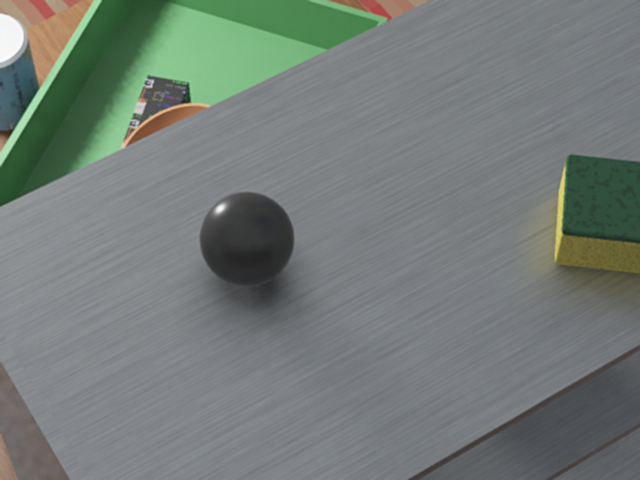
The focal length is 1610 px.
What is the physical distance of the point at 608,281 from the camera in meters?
0.979

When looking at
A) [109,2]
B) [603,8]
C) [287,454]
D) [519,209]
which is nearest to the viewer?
[287,454]

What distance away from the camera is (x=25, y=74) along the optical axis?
1660 mm

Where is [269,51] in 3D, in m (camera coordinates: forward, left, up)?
(1.771, 0.056, 0.207)

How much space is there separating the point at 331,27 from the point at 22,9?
104.4 centimetres

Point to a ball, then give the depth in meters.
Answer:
(247, 239), 0.933 meters

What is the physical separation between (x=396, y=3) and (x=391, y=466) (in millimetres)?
1818

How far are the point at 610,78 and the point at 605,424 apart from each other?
0.230 metres

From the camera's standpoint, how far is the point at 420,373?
944 millimetres

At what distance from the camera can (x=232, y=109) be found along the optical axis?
105.0 cm

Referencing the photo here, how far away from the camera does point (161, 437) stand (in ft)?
3.021

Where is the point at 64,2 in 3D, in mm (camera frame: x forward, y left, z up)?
(2651, 421, 391)

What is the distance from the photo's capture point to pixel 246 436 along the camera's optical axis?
92.1 centimetres

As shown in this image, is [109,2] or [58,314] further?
[109,2]

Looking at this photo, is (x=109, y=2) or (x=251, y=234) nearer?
(x=251, y=234)

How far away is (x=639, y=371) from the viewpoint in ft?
3.593

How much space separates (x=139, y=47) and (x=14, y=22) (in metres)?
0.167

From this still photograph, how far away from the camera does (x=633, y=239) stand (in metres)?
0.950
